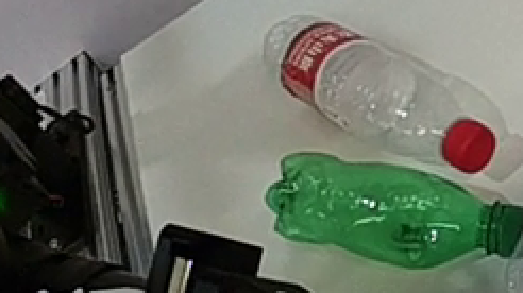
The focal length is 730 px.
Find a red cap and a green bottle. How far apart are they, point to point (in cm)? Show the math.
Red cap: pixel (468, 141), depth ~ 43.7 cm
Green bottle: pixel (398, 215), depth ~ 41.9 cm
Difference in the image plane ~ 6.0 cm
Depth difference = 43.7 - 41.9 = 1.8 cm
Total distance = sqrt(difference in the image plane**2 + depth difference**2) = sqrt(6.0**2 + 1.8**2) = 6.3 cm
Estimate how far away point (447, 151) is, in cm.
44.4
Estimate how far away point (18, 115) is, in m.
0.574
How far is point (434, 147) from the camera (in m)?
0.470
